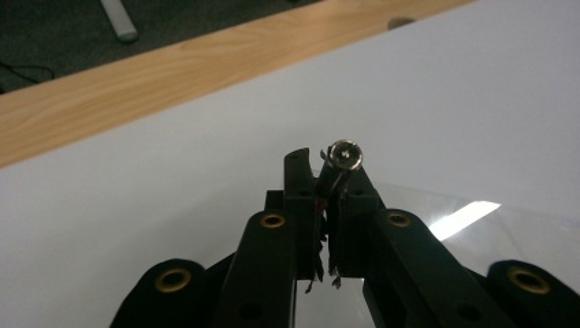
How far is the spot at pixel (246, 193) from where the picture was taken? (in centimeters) around 19.1 centimeters
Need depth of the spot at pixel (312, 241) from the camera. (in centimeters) around 8.1 centimeters
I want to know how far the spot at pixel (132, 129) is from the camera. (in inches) around 8.1 inches
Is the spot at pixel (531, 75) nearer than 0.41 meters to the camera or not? yes
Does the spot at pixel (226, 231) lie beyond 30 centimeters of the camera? no
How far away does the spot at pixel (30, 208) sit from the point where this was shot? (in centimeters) around 17.1 centimeters
